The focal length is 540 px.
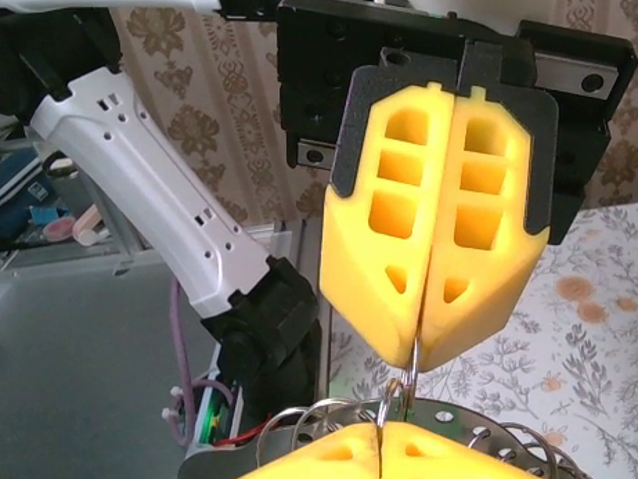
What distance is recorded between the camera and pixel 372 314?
116 millimetres

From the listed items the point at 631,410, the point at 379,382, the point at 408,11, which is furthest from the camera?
the point at 379,382

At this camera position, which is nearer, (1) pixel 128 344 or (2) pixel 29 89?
(2) pixel 29 89

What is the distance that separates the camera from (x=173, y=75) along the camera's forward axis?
68.9cm

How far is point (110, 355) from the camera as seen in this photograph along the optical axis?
640 millimetres

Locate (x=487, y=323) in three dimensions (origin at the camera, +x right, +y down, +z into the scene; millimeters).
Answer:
(39, 19, 121)

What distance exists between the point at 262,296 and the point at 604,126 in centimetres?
32.5

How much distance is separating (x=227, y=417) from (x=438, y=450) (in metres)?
0.488

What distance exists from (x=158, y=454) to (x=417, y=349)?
1.541ft

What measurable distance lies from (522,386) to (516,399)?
0.015 m

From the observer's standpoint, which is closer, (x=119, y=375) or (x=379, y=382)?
(x=379, y=382)

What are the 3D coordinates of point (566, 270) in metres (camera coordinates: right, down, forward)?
(0.283, 0.036, 0.592)

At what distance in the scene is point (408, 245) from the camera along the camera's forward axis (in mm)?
115

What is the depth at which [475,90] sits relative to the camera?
0.133 metres

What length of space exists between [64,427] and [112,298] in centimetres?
20.0

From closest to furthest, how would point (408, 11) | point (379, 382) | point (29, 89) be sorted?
1. point (408, 11)
2. point (29, 89)
3. point (379, 382)

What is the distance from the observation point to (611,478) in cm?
39.6

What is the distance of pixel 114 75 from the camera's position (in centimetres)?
40.4

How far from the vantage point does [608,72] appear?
149 mm

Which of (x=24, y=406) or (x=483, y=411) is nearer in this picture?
(x=483, y=411)

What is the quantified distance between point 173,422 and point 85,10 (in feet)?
1.187

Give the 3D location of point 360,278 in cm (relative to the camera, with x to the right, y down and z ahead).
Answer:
(0.9, 0.8, 11.6)

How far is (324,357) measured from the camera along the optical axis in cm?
56.3
